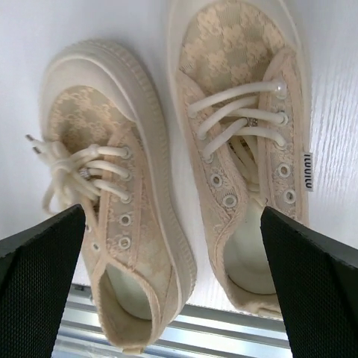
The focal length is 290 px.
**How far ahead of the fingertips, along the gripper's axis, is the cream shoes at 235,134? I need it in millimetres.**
53 mm.

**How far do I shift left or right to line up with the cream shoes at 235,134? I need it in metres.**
Right 0.038 m.

